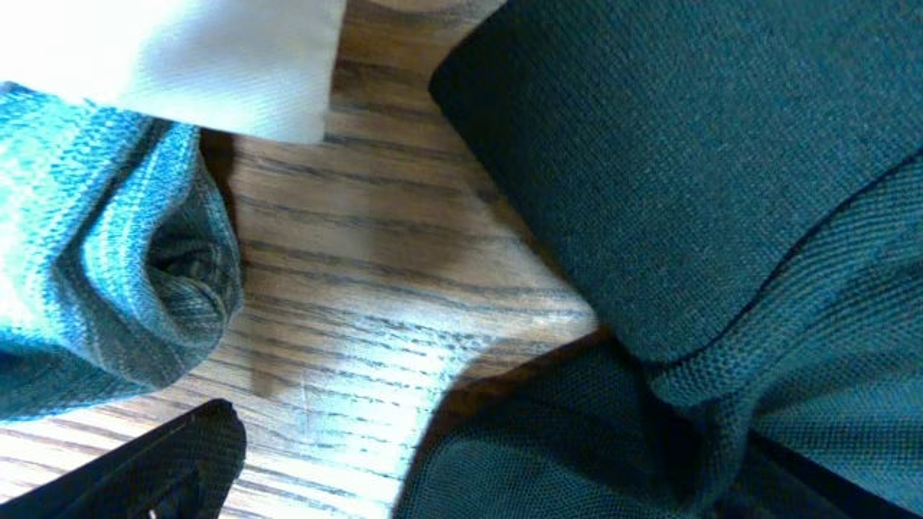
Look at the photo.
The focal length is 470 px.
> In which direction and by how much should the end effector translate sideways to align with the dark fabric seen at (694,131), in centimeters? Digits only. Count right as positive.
+3.7
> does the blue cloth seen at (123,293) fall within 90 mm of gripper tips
yes
